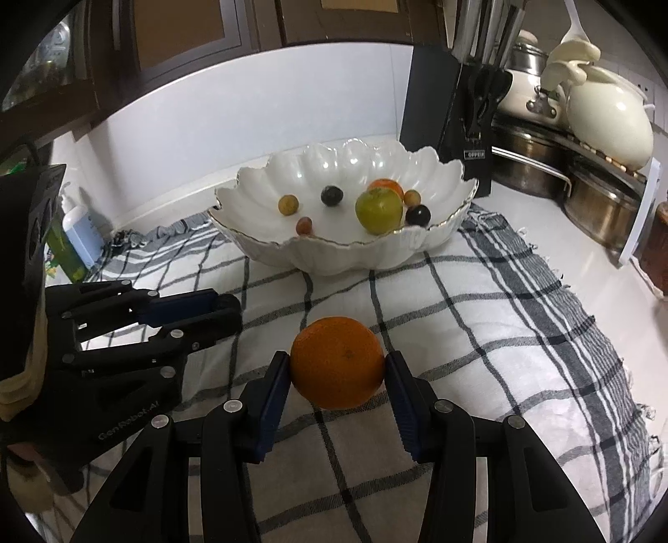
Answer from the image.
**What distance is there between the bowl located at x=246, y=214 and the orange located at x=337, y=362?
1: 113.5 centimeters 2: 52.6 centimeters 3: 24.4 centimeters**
3

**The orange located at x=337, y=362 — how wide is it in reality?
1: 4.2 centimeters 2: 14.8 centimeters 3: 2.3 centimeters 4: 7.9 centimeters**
1

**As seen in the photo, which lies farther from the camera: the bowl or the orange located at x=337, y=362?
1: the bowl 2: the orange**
1

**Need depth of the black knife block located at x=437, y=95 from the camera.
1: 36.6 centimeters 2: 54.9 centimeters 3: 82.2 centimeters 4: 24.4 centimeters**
4

